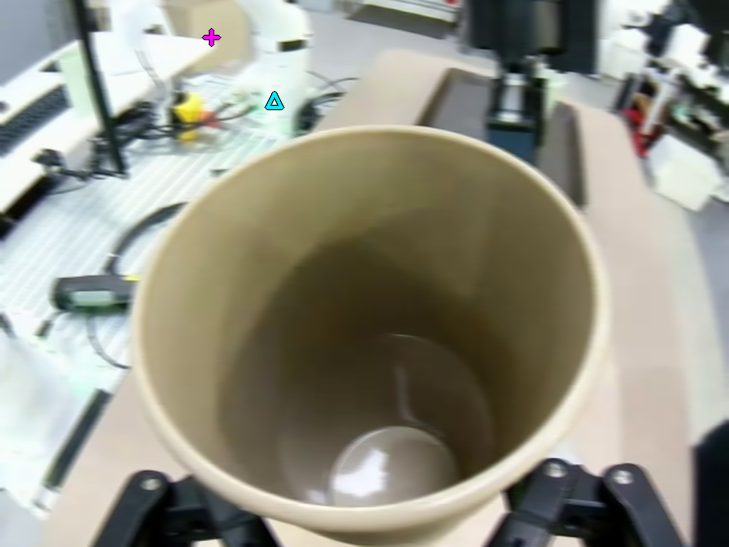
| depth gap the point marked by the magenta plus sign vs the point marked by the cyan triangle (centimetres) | 165.3 |
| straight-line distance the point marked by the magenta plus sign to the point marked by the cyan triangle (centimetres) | 219.1 |
